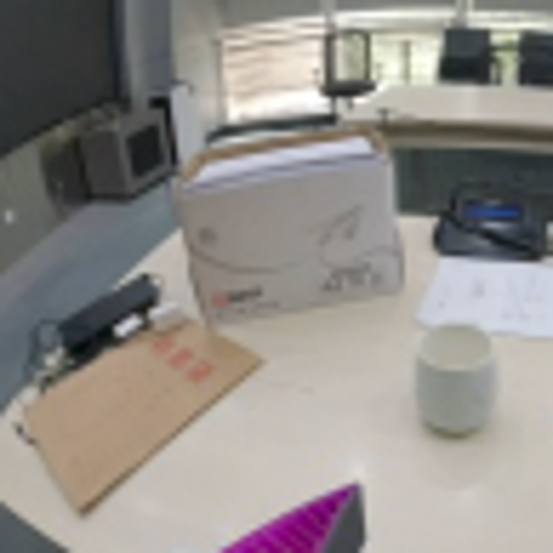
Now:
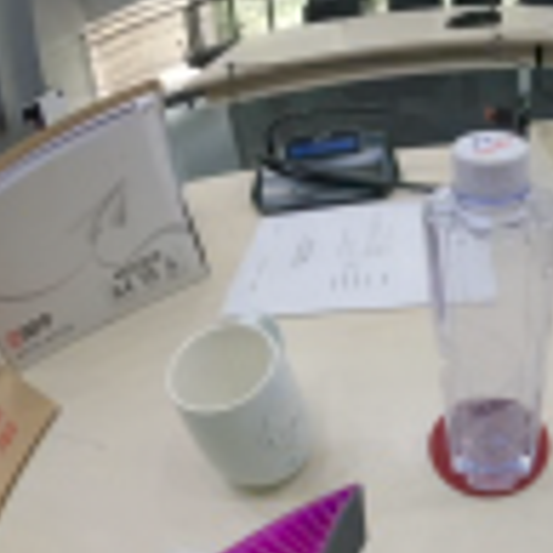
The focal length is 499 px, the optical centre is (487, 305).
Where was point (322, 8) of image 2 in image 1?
[456, 66]
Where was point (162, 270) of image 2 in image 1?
[368, 279]
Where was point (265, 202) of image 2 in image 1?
[444, 244]
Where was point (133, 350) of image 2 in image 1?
[339, 332]
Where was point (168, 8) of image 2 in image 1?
[305, 33]
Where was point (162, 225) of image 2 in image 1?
[378, 245]
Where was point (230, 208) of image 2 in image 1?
[417, 243]
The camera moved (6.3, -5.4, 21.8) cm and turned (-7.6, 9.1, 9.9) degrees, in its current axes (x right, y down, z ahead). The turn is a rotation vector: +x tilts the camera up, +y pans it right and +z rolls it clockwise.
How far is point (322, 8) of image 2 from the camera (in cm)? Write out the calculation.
Match in image 1: (456, 66)
Lens distortion: too large to triangulate
Depth ≈ 359.0 cm
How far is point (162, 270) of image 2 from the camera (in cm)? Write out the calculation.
Match in image 1: (368, 279)
Lens distortion: too large to triangulate
Depth ≈ 47.9 cm
